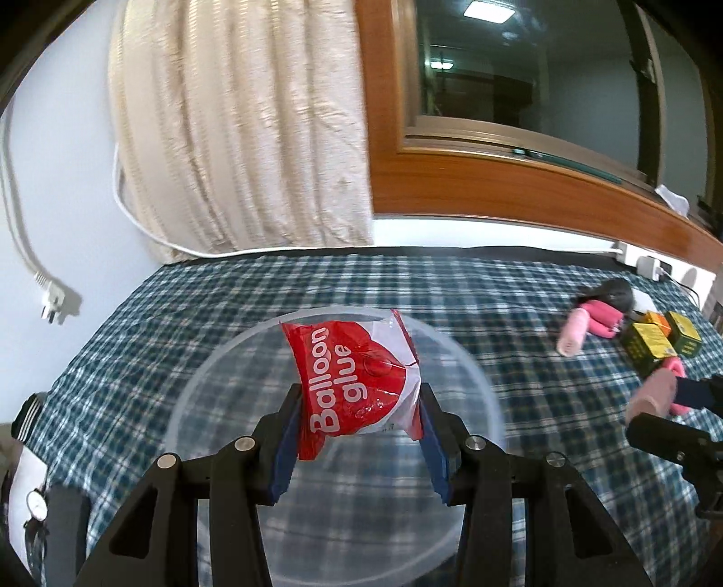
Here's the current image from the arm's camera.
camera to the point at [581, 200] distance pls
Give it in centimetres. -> 36.1
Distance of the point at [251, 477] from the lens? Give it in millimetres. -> 66
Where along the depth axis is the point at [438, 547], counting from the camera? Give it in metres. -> 0.094
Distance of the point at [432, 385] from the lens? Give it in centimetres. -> 21.9
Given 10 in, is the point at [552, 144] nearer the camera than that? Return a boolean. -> False
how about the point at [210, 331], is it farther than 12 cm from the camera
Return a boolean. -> True
